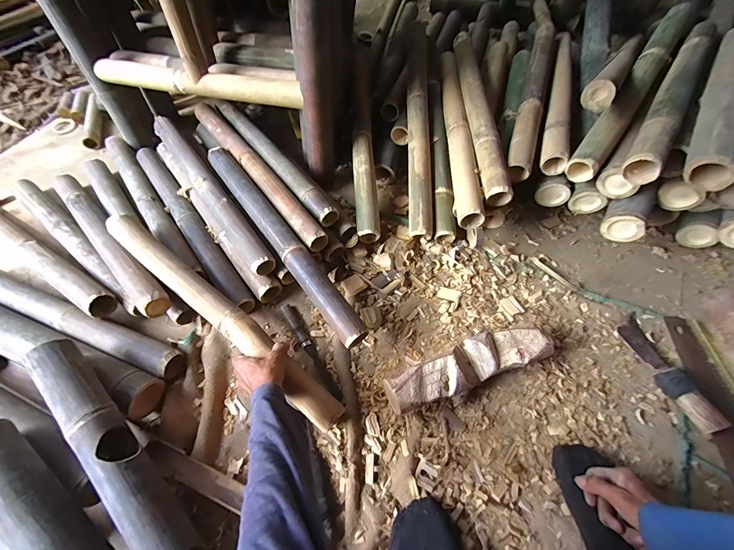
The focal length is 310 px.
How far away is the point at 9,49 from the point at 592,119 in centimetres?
275.0

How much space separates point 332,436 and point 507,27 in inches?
54.21

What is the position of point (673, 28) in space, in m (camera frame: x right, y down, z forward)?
(0.770, -0.618, 0.778)

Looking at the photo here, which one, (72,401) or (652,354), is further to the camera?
(652,354)

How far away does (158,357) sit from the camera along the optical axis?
1.980 ft

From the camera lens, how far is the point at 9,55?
161.7cm

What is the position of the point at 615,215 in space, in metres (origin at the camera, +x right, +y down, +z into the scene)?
(0.523, -0.125, 0.650)

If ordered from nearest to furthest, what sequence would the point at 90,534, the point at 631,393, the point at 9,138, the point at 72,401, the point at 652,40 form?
the point at 90,534 → the point at 72,401 → the point at 631,393 → the point at 652,40 → the point at 9,138

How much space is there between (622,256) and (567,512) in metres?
0.570

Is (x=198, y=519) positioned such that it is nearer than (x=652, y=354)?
Yes

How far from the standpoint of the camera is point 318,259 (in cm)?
72.6

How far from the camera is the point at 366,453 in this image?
0.557 meters

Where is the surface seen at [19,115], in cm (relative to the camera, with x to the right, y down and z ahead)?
(-160.1, -73.4, 142.6)

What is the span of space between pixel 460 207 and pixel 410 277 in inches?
7.51

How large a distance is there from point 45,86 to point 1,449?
6.272ft

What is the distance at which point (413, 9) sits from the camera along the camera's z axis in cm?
111.7

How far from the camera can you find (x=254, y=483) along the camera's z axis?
13.92 inches

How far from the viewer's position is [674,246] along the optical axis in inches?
29.50

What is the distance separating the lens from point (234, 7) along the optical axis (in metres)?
0.934

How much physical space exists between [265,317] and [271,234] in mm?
186

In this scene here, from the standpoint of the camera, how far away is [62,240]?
2.481 feet

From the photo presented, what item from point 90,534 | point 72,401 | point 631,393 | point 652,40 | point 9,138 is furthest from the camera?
point 9,138

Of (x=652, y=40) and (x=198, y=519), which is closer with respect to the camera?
(x=198, y=519)
